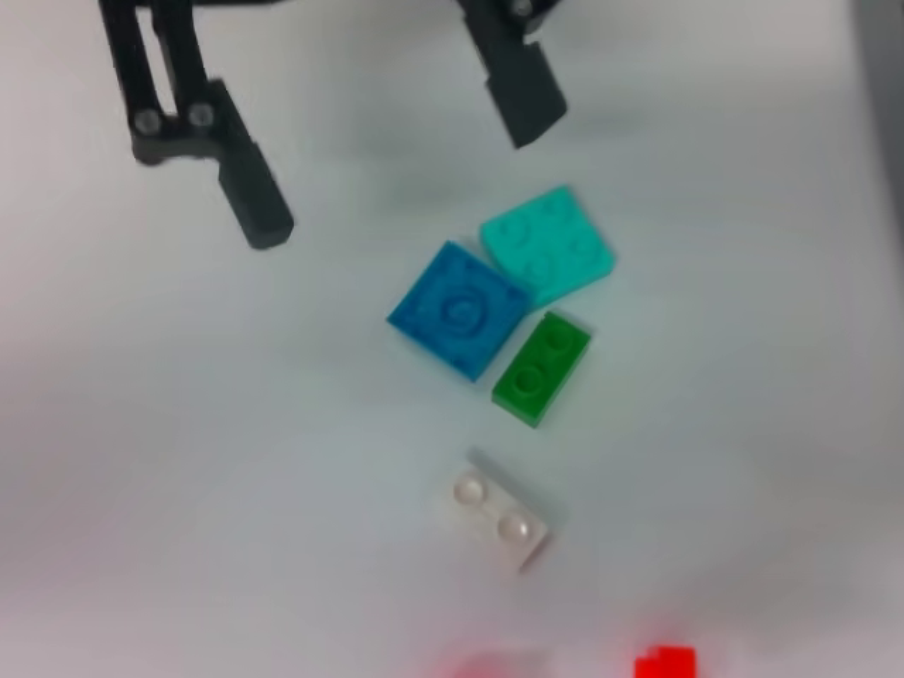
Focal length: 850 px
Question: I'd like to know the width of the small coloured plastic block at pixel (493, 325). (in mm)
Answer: Around 32 mm

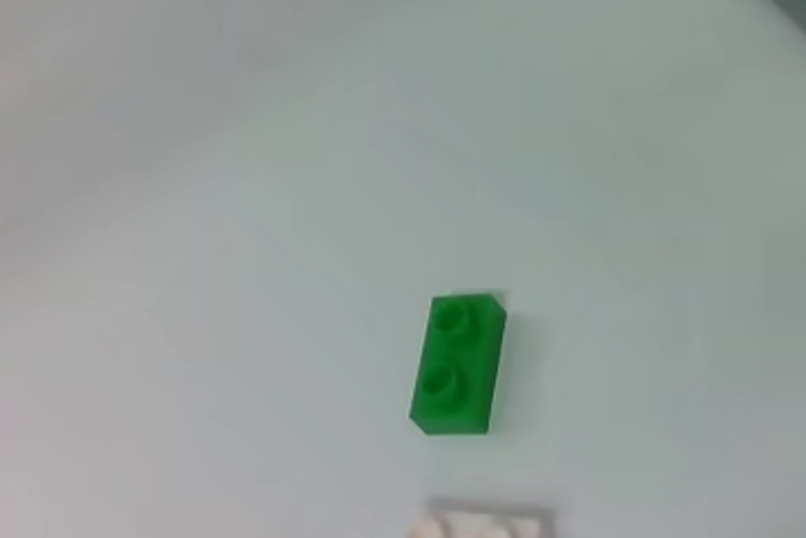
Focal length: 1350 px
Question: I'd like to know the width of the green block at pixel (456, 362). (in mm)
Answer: Around 19 mm

